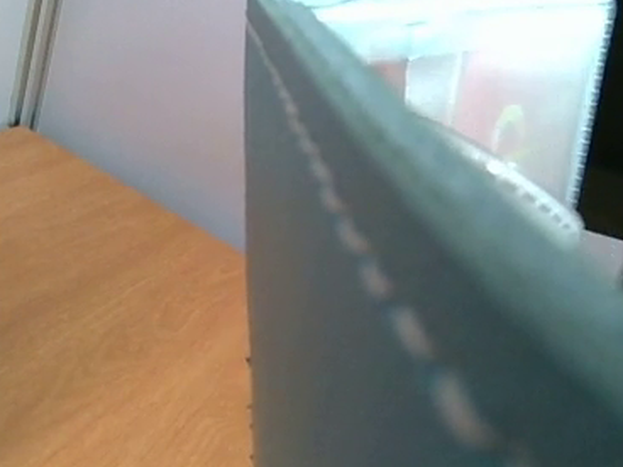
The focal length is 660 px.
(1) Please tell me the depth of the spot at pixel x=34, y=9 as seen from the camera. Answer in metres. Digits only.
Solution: 0.853
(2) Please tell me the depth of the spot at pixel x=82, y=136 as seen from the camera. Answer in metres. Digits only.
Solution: 0.907
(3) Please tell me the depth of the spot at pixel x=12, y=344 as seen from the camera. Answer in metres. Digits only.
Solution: 0.551
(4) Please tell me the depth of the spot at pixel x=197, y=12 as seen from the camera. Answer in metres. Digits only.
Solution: 0.800
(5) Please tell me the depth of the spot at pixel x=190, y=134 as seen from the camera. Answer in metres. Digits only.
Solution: 0.847
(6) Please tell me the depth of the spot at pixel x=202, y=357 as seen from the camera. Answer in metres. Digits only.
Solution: 0.635
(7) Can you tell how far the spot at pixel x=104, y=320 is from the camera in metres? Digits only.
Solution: 0.625
